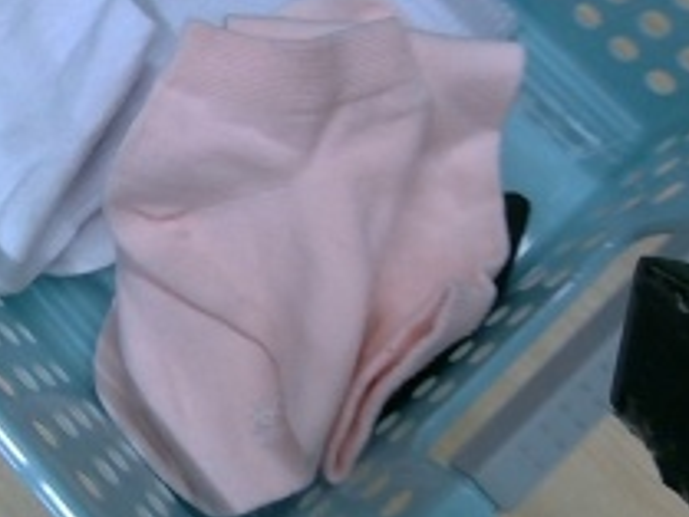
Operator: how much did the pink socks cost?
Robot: Can't tell from a photo
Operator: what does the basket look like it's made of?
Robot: Plastic, by the look of it
Operator: How far into the scene is the pink sock at [308, 235], counting from the camera (cm)? Roughly is fine.
Robot: 20 centimeters.
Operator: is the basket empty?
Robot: No, there are socks in it.
